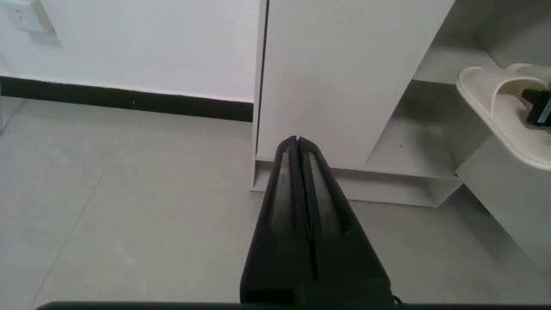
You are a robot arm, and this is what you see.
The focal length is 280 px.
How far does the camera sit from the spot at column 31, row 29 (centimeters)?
Depth: 70.4 centimeters.
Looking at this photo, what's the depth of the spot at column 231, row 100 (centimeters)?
About 86.5 centimeters from the camera.
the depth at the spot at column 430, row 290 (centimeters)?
I'd say 65.9 centimeters.
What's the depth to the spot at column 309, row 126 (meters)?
Close to 0.576 meters.
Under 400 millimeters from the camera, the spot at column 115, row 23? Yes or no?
no
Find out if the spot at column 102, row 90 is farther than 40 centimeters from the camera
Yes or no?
yes
